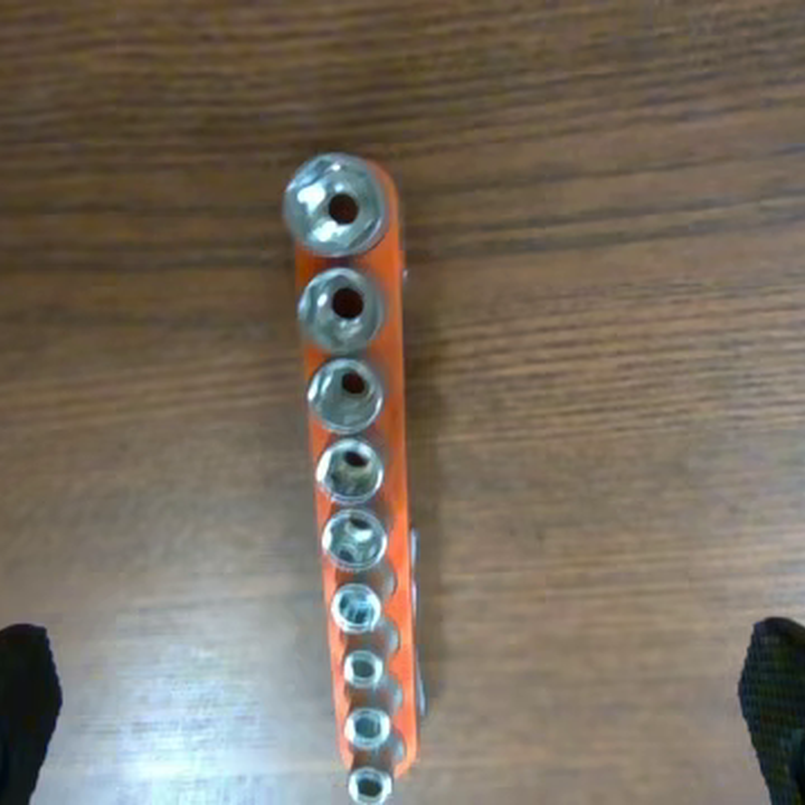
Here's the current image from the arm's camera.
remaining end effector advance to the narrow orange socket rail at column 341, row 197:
0.050m
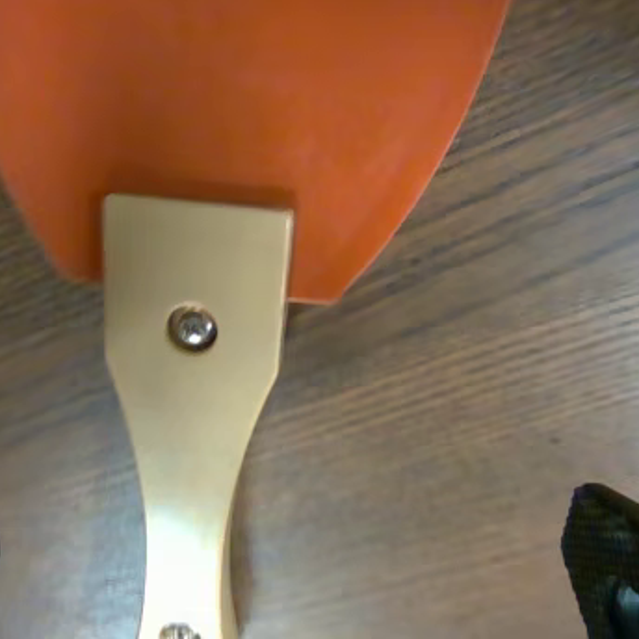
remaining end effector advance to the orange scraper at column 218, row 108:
0.036m
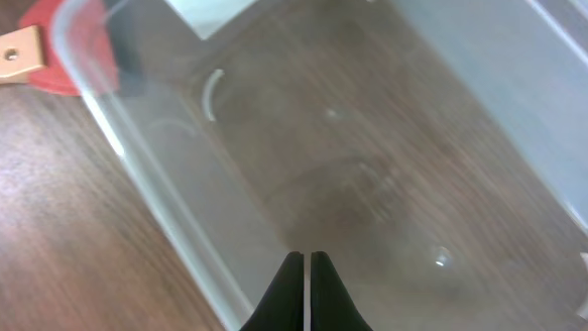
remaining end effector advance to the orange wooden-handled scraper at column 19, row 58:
0.180m
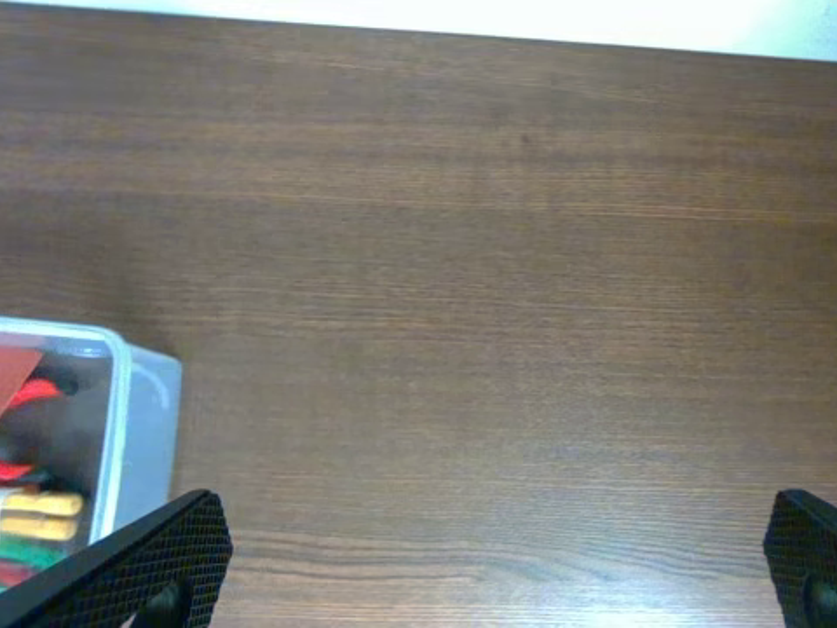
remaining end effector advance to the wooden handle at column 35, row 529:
0.189m
